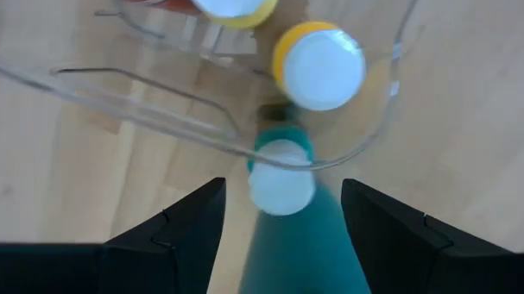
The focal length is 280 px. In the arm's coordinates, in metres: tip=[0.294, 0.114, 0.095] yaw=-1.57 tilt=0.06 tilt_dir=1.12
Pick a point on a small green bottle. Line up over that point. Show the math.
Small green bottle: pixel (280, 178)
Spot straight below the gripper: (282, 184)
Gap right in the image ≈ -0.001 m
Gap up in the image ≈ 0.003 m
Image right, in the arm's axes = (cos(yaw), sin(yaw)) = (cos(-1.57), sin(-1.57)) = (0.001, -1.000)
Image up, in the arm's axes = (-sin(yaw), cos(yaw)) = (1.000, 0.001)
Move = gap right × image right + gap up × image up = -0.001 × (0.001, -1.000) + 0.003 × (1.000, 0.001) = (0.003, 0.001) m
Target = tip + move = (0.294, 0.114) + (0.003, 0.001) = (0.297, 0.115) m
Length of the move = √(0.003² + 0.001²) = 0.003 m
Lined up before moving (within 0.02 m)? 0.003 < 0.02, so yes
